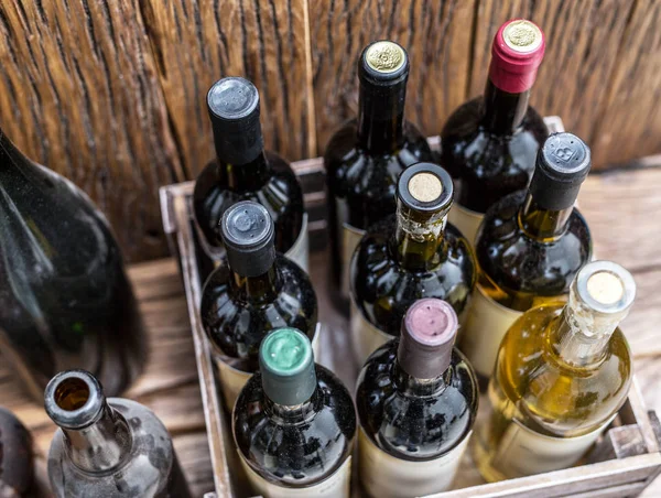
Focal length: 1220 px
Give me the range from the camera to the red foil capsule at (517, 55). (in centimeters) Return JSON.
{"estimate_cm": 68.5}
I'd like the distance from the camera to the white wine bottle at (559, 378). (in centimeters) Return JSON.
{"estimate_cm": 71.2}
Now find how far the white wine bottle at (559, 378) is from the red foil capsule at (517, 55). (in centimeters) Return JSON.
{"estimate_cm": 18.8}
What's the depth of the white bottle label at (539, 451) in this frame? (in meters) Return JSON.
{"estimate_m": 0.739}
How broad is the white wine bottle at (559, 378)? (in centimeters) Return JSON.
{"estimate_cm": 7.8}
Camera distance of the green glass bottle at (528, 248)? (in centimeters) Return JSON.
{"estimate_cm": 72.7}
